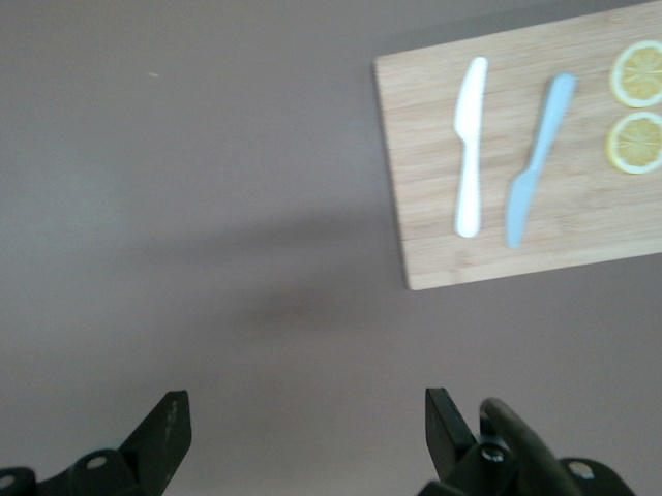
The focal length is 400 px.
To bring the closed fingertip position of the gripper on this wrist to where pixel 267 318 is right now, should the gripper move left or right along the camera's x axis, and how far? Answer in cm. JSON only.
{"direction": "left", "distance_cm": 6.3}

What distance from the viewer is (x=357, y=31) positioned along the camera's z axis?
0.397m

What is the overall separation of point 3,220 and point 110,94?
192 millimetres

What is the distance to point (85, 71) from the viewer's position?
417mm

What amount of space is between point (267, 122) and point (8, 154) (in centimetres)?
29.0

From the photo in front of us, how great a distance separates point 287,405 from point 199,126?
328mm

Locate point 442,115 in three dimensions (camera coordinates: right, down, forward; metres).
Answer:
(0.108, -0.133, 0.394)

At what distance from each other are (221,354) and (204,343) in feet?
0.079

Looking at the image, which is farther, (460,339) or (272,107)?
(460,339)

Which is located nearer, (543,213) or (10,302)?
(543,213)

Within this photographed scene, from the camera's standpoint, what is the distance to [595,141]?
39.1 cm

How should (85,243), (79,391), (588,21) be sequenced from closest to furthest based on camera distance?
(588,21) → (85,243) → (79,391)

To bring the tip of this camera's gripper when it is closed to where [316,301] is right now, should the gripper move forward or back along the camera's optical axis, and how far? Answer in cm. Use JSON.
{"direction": "forward", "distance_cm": 28.0}

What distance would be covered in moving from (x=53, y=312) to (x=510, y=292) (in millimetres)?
521

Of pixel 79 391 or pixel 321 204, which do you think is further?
pixel 79 391

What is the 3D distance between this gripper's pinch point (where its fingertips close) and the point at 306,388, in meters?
0.315

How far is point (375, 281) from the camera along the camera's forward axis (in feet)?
1.433

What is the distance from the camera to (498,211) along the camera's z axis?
407mm

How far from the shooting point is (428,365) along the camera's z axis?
1.474 ft

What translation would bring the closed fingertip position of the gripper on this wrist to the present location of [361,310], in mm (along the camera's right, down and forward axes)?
(42, 8, 279)

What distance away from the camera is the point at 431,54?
386 mm

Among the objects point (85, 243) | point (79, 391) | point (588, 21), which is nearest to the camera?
point (588, 21)

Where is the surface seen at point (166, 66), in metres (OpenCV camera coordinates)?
(-0.174, -0.190, 0.412)

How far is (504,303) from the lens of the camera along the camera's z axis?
433 millimetres

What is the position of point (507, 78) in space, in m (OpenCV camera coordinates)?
(0.169, -0.167, 0.386)

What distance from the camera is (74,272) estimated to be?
17.87 inches

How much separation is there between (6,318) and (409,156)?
0.498 metres
